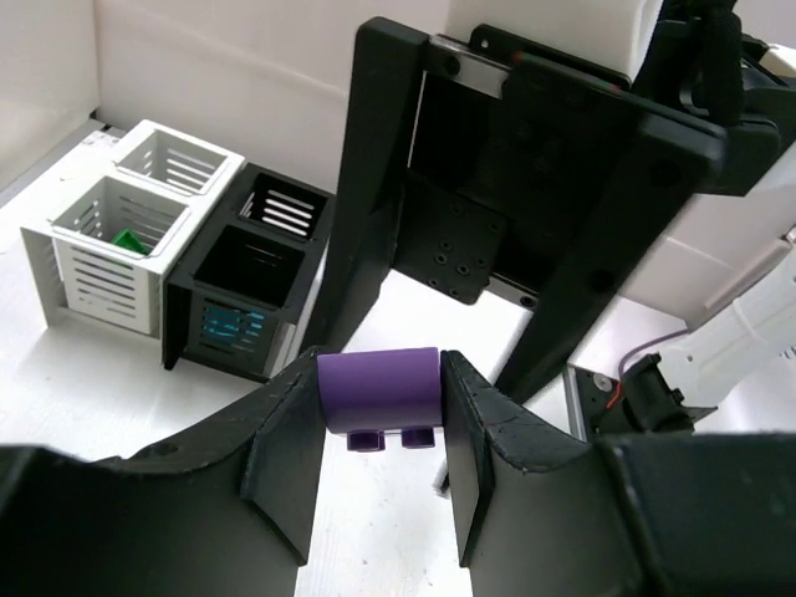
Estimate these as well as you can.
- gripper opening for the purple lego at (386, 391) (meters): 0.030
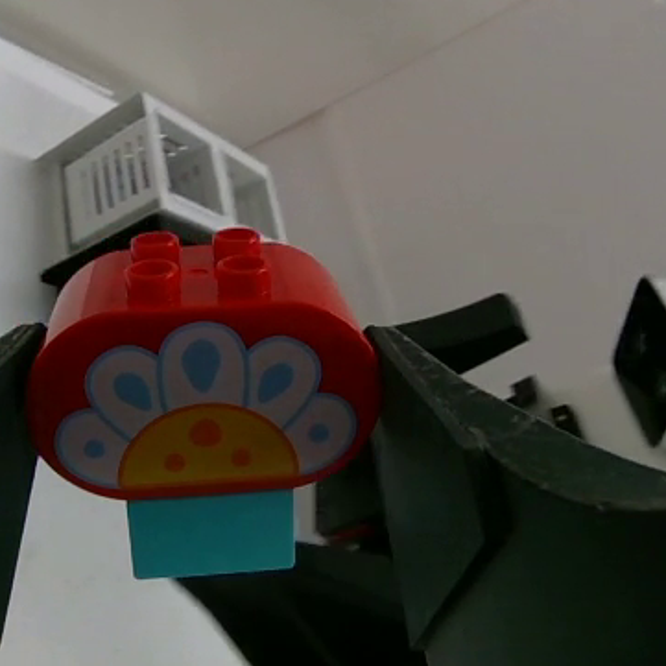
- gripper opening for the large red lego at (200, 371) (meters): 0.058
